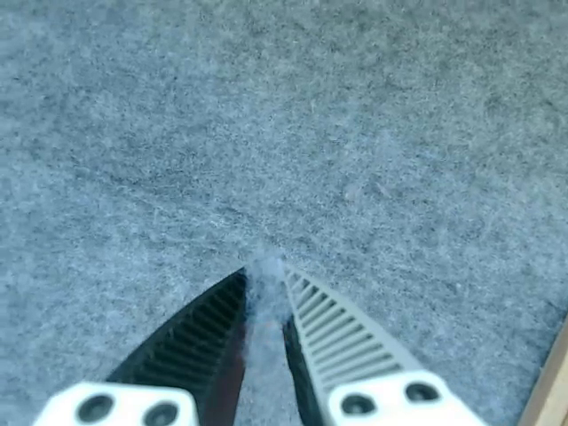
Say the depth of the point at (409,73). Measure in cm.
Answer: 17.1 cm.
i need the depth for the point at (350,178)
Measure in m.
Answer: 0.166 m.
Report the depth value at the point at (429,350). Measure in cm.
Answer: 16.0 cm.
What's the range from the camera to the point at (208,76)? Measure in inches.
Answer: 6.6 in.
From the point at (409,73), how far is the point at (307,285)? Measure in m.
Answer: 0.107 m.
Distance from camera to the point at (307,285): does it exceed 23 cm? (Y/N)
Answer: N.
